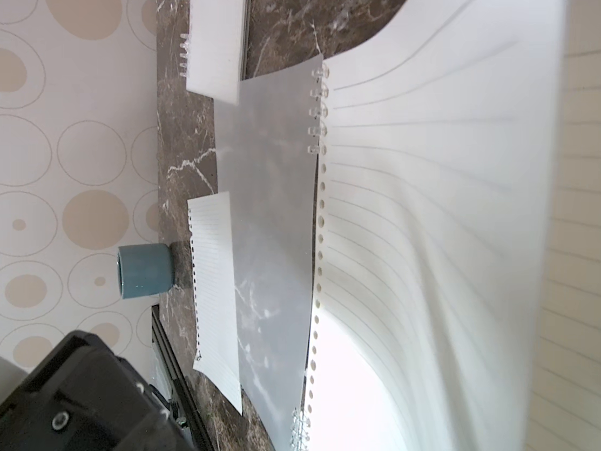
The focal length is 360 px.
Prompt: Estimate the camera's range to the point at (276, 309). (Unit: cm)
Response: 28.1 cm

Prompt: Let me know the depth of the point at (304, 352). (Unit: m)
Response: 0.249 m

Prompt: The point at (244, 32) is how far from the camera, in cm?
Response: 30.0 cm

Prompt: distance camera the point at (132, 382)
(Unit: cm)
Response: 14.7 cm

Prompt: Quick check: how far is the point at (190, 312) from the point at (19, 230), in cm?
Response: 34.4 cm

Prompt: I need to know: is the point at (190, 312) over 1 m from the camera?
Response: No

